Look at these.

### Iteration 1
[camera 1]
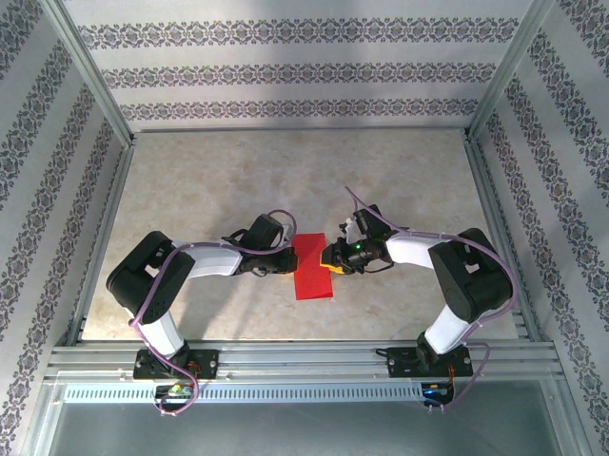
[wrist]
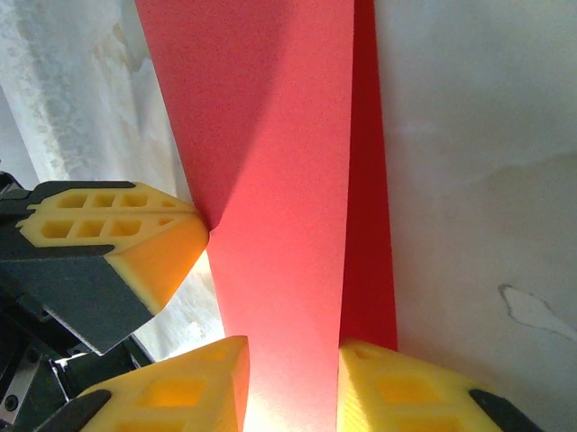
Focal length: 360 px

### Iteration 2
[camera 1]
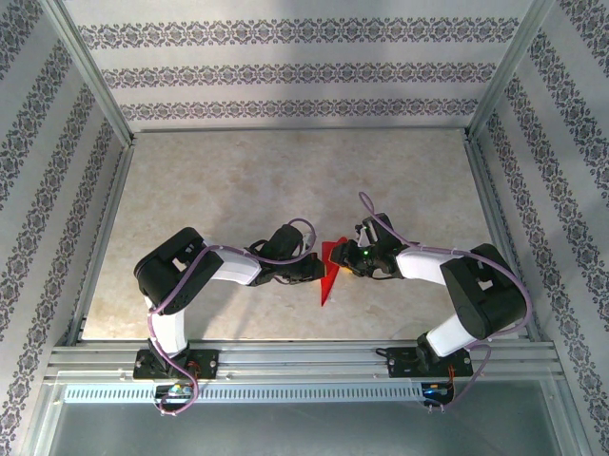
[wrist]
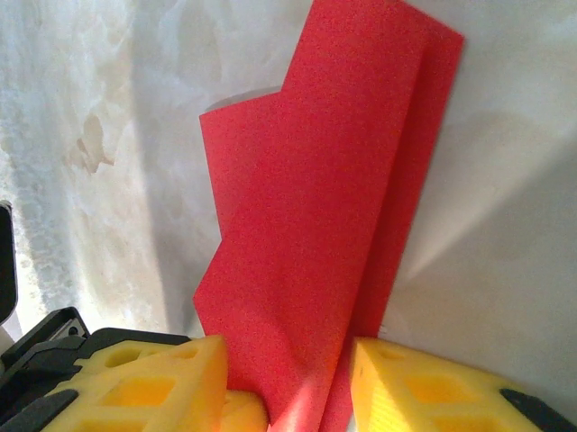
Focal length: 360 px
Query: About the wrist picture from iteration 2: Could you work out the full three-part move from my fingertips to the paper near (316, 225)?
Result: 0.006 metres to the right, then 0.035 metres up, then 0.005 metres forward
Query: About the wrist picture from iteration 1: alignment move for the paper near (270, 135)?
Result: 0.006 metres to the left, then 0.050 metres up
